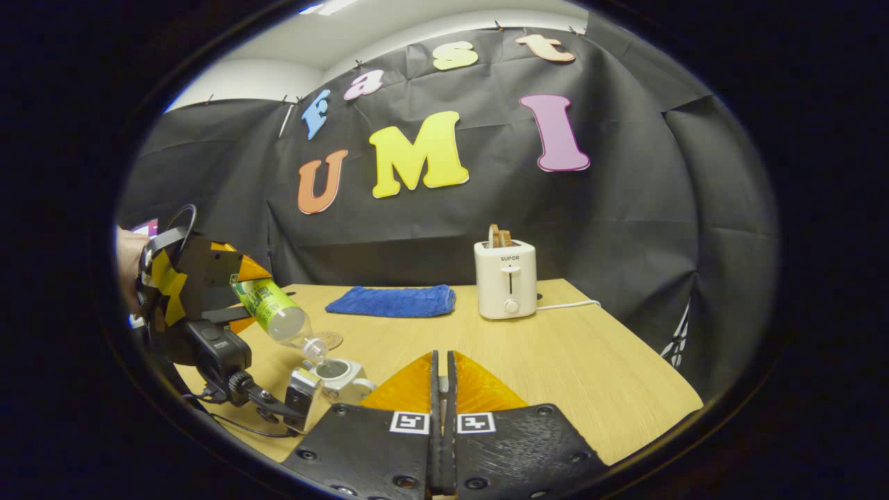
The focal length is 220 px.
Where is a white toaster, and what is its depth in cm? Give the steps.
Location: (504, 262)
Endpoints: (476, 281), (535, 277)
Apparent size = √((535 − 476)² + (281 − 277)²) = 59 px
True size ≈ 12.0 cm
Distance from the camera = focal length × true size / apparent size = 220 × 12.0 / 59 = 44.7 cm
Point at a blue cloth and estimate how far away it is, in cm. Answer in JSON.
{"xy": [396, 303], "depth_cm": 55.4}
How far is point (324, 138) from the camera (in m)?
0.835
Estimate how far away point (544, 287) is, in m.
0.592
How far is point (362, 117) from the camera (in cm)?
75.0
